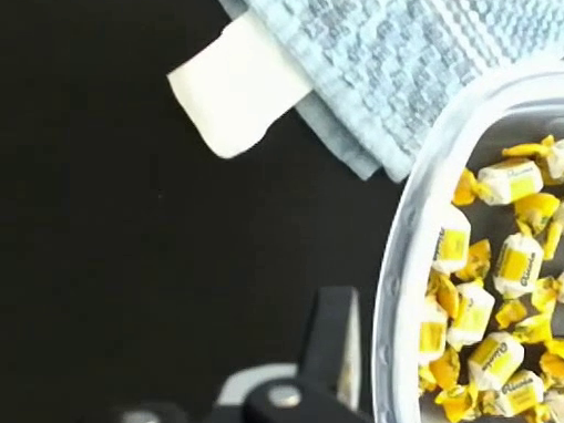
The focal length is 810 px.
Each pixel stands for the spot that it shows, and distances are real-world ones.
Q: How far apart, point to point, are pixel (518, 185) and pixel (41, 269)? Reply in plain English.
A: A straight line from pixel (518, 185) to pixel (41, 269) would be 0.174 m long.
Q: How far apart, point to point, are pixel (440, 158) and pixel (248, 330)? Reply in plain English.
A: A straight line from pixel (440, 158) to pixel (248, 330) would be 0.102 m long.
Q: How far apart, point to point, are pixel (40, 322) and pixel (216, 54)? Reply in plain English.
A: A straight line from pixel (40, 322) to pixel (216, 54) would be 0.110 m long.
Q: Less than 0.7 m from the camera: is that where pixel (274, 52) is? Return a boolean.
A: True
